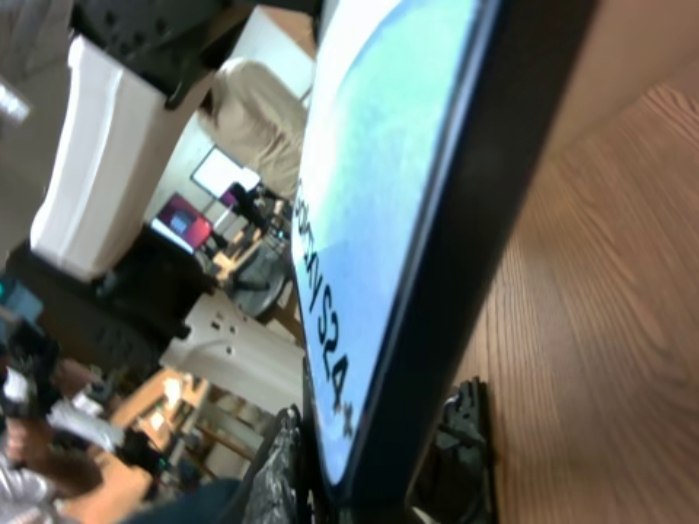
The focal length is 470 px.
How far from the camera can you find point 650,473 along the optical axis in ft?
1.311

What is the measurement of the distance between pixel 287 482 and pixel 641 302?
0.552 meters

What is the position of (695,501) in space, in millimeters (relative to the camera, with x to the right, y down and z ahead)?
(262, 181, 364)

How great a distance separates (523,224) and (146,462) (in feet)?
4.050

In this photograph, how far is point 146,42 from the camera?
0.215 m

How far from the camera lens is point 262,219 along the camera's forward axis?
2.632 m

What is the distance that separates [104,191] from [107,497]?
168.9 cm

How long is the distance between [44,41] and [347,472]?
4.641m

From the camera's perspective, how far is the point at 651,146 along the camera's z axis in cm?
66.2

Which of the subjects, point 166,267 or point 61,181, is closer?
point 61,181

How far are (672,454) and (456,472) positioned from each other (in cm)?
18.4

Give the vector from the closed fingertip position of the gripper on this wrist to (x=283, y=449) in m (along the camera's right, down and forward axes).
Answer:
(-0.006, -0.005, -0.022)

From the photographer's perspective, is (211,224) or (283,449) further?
(211,224)

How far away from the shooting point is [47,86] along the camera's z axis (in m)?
3.832

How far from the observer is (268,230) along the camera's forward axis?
266.7 cm

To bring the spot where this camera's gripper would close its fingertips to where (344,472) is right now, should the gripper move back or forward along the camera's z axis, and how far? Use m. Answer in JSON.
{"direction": "back", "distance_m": 0.034}

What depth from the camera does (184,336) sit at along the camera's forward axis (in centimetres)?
35.8

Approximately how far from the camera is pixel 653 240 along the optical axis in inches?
21.84

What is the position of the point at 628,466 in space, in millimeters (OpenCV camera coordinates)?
(242, 178, 415)

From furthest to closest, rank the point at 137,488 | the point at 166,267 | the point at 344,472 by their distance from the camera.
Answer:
1. the point at 137,488
2. the point at 166,267
3. the point at 344,472

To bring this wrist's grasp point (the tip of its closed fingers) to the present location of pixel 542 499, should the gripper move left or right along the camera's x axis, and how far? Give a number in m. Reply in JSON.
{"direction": "right", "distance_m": 0.187}

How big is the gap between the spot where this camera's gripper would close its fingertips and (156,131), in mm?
218

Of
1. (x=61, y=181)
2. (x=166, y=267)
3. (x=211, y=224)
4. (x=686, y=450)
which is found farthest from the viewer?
(x=211, y=224)

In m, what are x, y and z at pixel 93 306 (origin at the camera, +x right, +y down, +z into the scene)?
(-0.186, 0.032, 0.335)

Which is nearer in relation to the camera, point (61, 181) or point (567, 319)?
point (61, 181)

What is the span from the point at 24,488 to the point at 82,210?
136.6cm

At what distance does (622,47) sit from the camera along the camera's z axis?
73.7 centimetres
